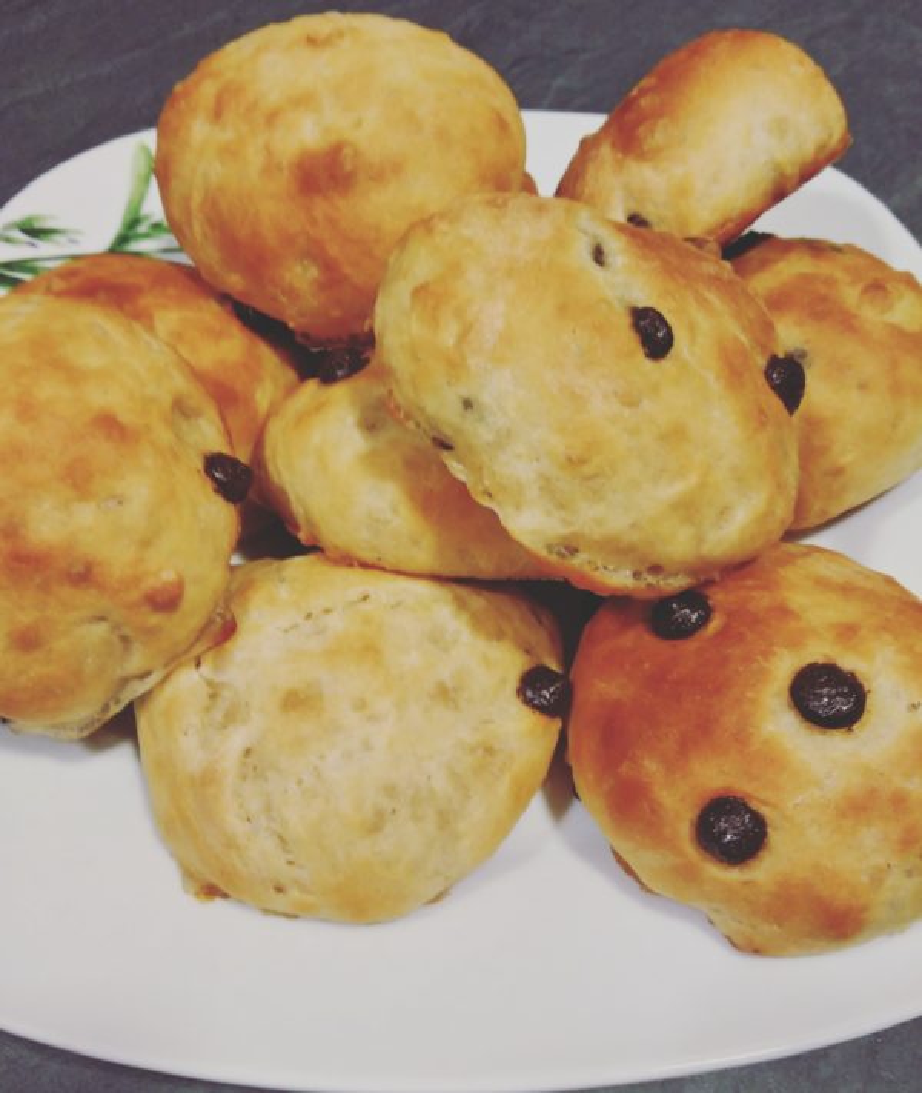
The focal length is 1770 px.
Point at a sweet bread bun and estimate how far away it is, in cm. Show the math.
Location: (349, 738)
Edge pixels: (155, 815), (558, 655)
Apparent size = √((558 - 155)² + (815 - 655)²) = 434 px
Actual size ≈ 7.8 cm
Depth = focal length · actual size / apparent size = 1770 · 7.8 / 434 = 31.8 cm
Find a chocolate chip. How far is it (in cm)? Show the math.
Location: (829, 695)
Edge pixels: (792, 680), (862, 710)
Apparent size = √((862 - 792)² + (710 - 680)²) = 76 px
Actual size ≈ 1.3 cm
Depth = focal length · actual size / apparent size = 1770 · 1.3 / 76 = 30.3 cm
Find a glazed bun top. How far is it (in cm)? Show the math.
Location: (590, 388)
Edge pixels: (409, 234), (772, 541)
Apparent size = √((772 - 409)² + (541 - 234)²) = 475 px
Actual size ≈ 7.8 cm
Depth = focal length · actual size / apparent size = 1770 · 7.8 / 475 = 29.1 cm
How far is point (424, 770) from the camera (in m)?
0.314
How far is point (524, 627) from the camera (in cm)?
33.6
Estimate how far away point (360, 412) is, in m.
0.330
